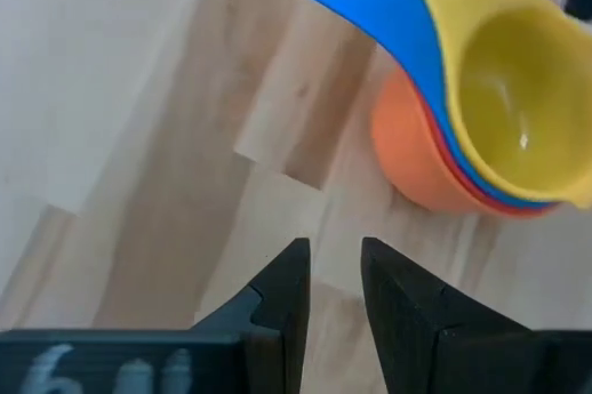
Query: how much do we translate the arm in the plane normal to the approach direction to target the orange cup seen at (414,163)
Result: right 1.3 inches and up 0.6 inches
Query: What distance along the pointing axis separates the jaws from the orange cup seen at (414,163)?
Result: 2.0 inches
